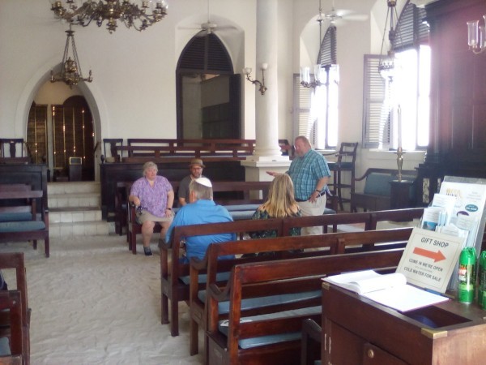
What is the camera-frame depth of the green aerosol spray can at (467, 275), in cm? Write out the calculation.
Edge pixels: (467, 246), (465, 303)
Actual size parallel to the image plane: about 17.8 cm
Size in the image = sqrt((467 - 465)^2 + (303 - 246)^2) = 57 px
Focal length: about 530 px
Depth = focal length * actual size / size in the image = 530 * 17.8 / 57 = 165.5 cm
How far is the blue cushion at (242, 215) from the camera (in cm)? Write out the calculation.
Edge pixels: (229, 213), (255, 211)
Actual size parallel to the image plane: about 30.8 cm
Size in the image = sqrt((255 - 229)^2 + (213 - 211)^2) = 26 px
Depth = focal length * actual size / size in the image = 530 * 30.8 / 26 = 627.8 cm
